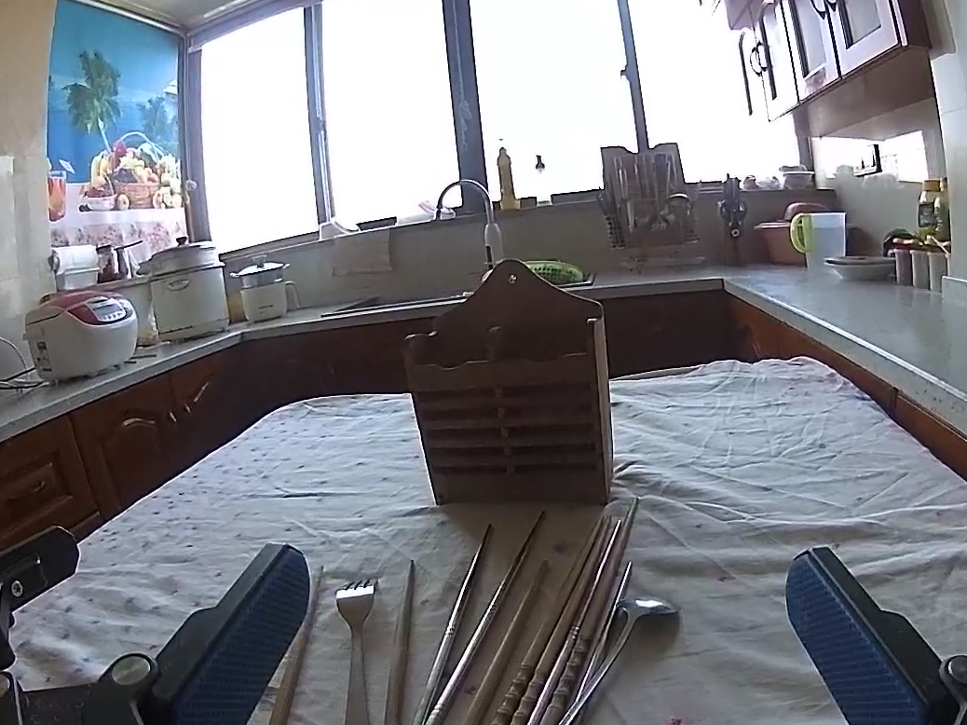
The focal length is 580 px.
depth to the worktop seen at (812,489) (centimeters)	40.4
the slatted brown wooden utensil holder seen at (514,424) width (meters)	0.145
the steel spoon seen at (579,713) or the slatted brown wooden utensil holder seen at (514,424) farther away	slatted brown wooden utensil holder
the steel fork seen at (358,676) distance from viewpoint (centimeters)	26.1
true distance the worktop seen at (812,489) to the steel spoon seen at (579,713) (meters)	0.268
